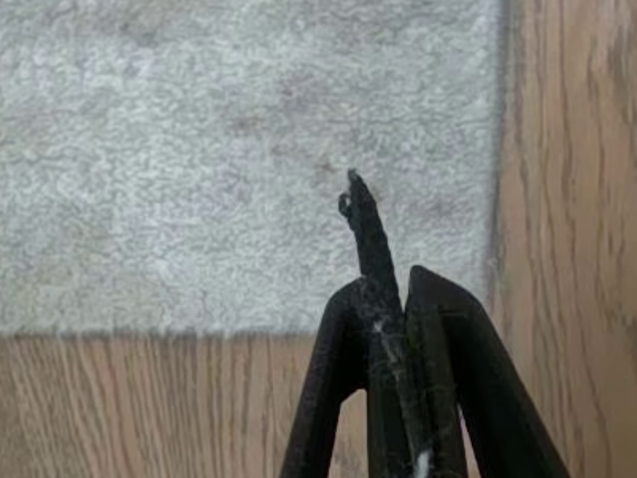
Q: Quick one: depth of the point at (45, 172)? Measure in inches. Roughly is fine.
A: around 18 in
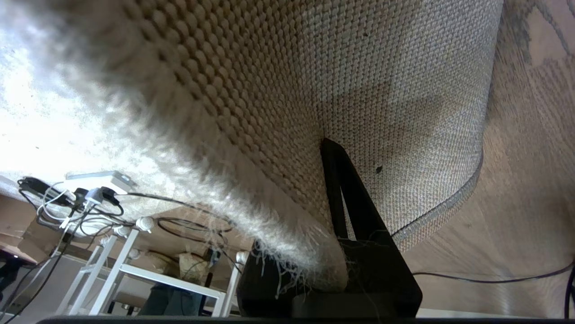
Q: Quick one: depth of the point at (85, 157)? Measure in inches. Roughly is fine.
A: around 35 in
